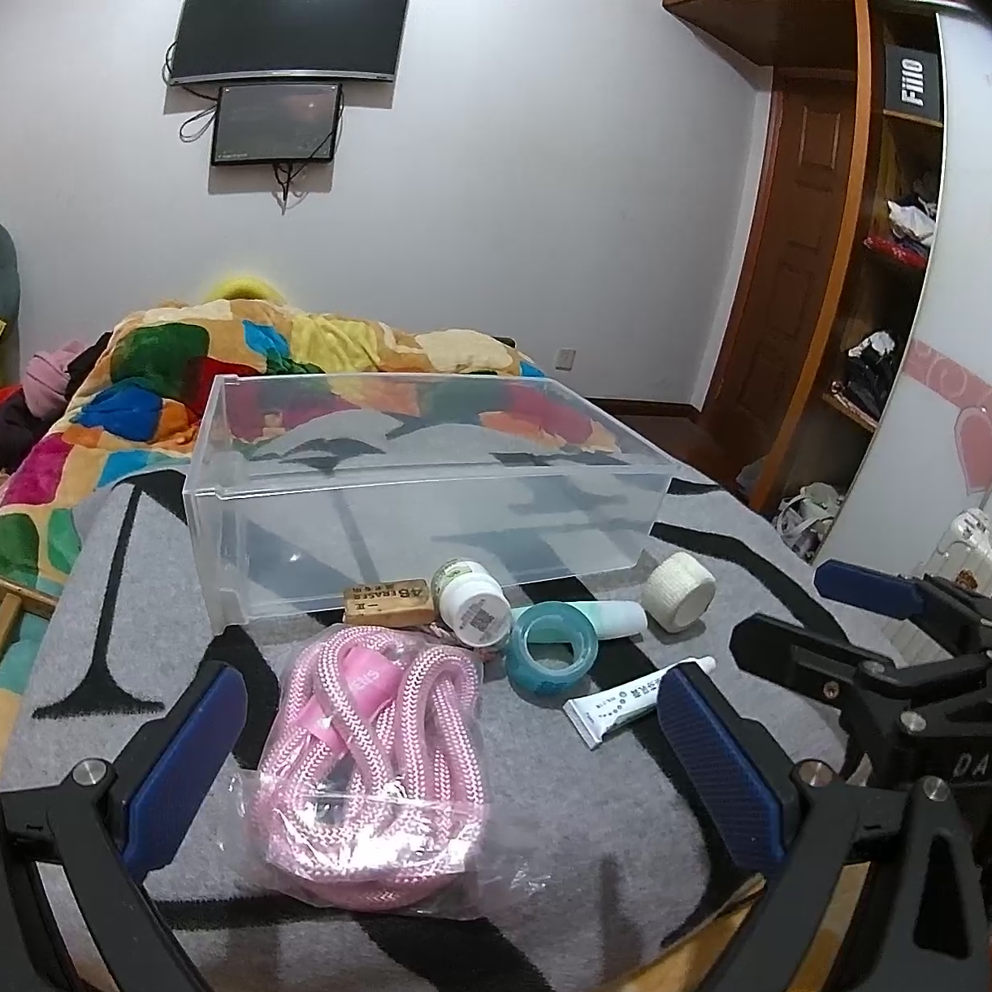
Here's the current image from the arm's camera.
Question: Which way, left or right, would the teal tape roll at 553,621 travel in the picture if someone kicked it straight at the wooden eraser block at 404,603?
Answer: left

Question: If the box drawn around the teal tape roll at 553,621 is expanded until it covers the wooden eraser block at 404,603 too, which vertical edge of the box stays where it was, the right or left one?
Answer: right

